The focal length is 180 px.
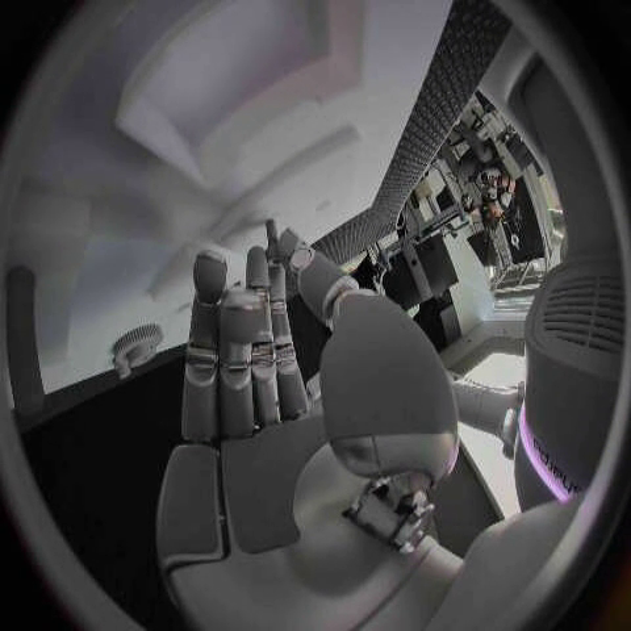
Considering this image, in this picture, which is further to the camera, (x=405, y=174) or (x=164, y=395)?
(x=164, y=395)

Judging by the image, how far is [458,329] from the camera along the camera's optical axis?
9.498 feet

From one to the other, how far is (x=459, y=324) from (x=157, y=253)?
13.742 feet

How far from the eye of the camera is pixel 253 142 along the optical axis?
63mm

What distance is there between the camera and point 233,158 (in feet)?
0.214

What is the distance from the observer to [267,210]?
11.5 centimetres

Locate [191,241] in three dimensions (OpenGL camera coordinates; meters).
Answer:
(-0.078, 0.038, -0.094)

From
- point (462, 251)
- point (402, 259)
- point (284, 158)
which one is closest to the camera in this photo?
point (284, 158)

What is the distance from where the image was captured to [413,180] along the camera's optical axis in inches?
9.08

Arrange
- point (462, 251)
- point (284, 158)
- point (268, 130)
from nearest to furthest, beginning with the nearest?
point (268, 130)
point (284, 158)
point (462, 251)

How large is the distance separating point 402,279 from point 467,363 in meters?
2.383

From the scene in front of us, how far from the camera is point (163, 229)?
0.229ft

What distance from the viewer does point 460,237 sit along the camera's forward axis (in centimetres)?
246.0

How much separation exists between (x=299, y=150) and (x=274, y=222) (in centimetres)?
4.9

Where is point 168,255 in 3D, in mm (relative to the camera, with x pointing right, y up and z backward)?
(-92, 30, -88)

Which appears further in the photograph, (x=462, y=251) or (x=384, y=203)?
(x=462, y=251)

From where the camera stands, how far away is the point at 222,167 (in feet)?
0.216

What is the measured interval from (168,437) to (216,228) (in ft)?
2.272

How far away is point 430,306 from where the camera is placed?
3065 millimetres

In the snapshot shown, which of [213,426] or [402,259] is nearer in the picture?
[213,426]

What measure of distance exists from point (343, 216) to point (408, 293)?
3.600 ft

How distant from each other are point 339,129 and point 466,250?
152.86 inches

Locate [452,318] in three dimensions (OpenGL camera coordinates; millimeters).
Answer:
(2908, -72, -2909)
